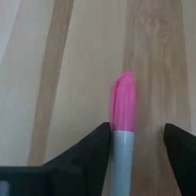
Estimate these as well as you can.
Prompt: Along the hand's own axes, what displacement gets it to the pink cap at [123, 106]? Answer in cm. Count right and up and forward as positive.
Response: -0.8, +1.5, -0.1

